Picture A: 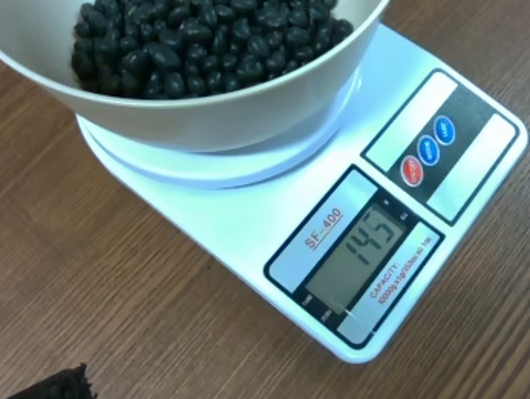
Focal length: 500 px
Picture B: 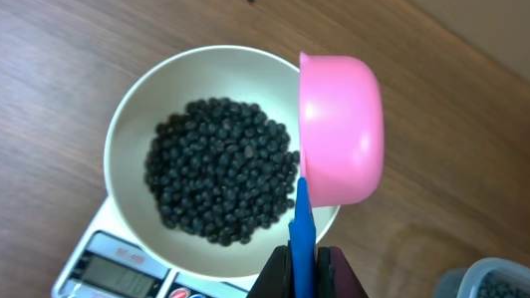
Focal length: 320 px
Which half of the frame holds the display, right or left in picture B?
left
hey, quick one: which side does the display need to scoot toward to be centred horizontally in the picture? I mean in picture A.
left
